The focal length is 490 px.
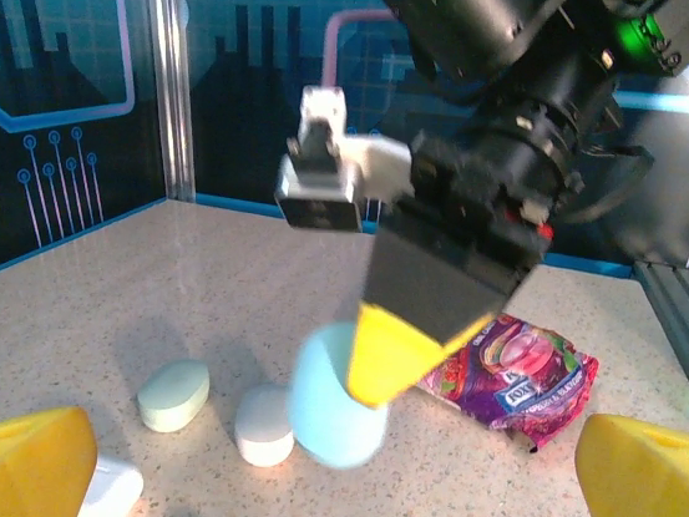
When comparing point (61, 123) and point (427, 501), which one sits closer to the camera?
point (427, 501)

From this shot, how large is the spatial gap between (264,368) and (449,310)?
25.5 centimetres

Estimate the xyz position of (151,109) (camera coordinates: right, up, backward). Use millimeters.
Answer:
(-315, 244, -780)

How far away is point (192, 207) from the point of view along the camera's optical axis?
0.78m

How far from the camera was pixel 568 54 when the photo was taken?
23.2 centimetres

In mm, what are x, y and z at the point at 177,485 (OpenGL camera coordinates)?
(-103, -140, -294)

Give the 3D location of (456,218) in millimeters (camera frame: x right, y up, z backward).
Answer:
(45, 16, -197)

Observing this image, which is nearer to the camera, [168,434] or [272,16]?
[168,434]

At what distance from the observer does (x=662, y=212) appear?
0.64 meters

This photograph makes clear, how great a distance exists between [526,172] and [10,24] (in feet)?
2.01

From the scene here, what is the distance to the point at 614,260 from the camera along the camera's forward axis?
2.243 feet

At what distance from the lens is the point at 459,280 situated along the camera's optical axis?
19.0 cm

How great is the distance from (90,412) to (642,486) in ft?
1.19

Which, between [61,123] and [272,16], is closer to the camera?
[61,123]

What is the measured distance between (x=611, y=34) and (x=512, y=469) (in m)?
0.26

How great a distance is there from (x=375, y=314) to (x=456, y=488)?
179 mm

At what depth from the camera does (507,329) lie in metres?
0.40

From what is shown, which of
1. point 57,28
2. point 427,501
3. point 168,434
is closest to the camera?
point 427,501

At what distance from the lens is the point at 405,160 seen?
0.743 feet

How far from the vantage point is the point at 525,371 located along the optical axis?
36.5 cm

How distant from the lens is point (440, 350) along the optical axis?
0.19m

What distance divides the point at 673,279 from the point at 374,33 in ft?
1.67

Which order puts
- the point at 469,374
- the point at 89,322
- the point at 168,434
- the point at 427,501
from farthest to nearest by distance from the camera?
the point at 89,322 → the point at 469,374 → the point at 168,434 → the point at 427,501
